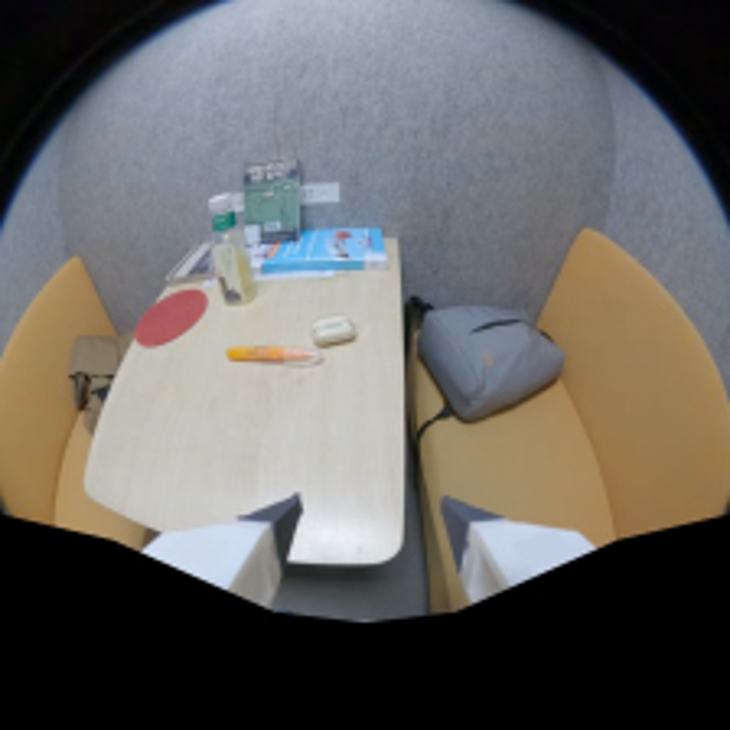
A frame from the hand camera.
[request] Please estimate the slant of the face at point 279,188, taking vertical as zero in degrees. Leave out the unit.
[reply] 16
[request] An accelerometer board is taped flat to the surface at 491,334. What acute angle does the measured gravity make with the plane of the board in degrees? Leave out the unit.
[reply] 82
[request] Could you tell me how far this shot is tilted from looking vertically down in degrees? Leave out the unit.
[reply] 43
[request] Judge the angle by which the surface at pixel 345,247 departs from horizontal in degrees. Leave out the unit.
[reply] 2
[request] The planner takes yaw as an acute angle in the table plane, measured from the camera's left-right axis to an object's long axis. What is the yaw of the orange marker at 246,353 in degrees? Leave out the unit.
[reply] 3
